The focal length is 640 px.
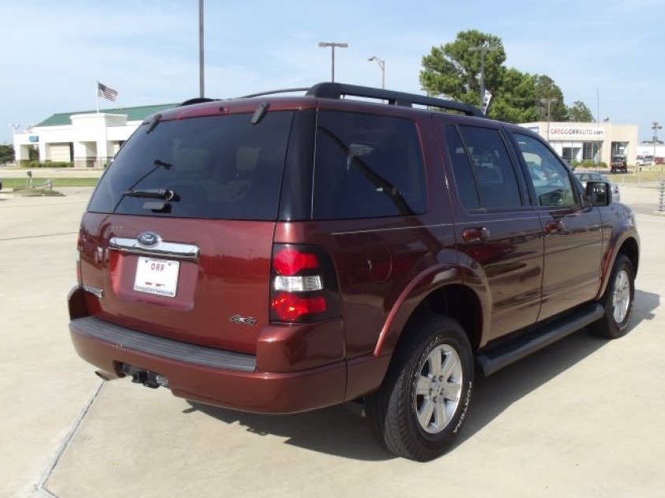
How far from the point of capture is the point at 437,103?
405cm

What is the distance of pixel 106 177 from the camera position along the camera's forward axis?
3.83 meters

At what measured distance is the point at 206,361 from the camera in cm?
298

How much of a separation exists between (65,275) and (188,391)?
664cm

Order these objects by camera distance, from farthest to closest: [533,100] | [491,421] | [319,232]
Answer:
[533,100]
[491,421]
[319,232]

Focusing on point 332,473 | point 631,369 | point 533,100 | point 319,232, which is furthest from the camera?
point 533,100

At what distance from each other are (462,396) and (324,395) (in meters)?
1.14

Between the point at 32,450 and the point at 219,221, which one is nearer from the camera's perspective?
the point at 219,221

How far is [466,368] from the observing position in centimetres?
372

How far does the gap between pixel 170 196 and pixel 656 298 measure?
20.8ft

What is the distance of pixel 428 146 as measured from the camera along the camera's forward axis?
3.64 metres

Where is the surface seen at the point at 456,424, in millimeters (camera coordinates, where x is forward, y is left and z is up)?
(3664, -712, -1009)

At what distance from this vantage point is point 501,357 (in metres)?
4.02

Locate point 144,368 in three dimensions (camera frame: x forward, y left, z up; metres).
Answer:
(3.25, 0.94, -0.60)

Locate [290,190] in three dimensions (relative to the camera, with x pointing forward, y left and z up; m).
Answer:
(2.87, 0.19, 0.26)

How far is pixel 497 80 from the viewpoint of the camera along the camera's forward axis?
199 feet

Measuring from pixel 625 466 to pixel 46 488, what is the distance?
119 inches

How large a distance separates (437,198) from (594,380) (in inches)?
87.6

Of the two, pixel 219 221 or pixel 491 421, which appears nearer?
pixel 219 221

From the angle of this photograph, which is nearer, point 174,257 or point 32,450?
point 174,257

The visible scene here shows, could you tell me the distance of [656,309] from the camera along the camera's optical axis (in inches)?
274

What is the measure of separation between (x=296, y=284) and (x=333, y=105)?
37.4 inches

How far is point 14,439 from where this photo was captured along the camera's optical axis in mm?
3866
